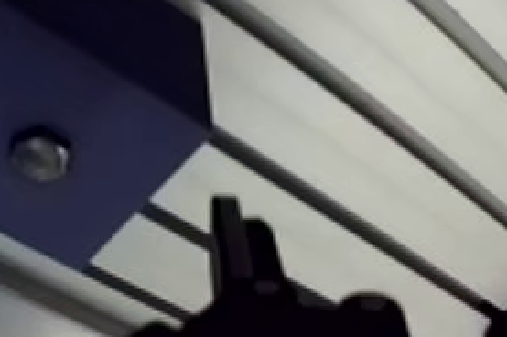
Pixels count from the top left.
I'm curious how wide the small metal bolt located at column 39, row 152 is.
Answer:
~18 millimeters.
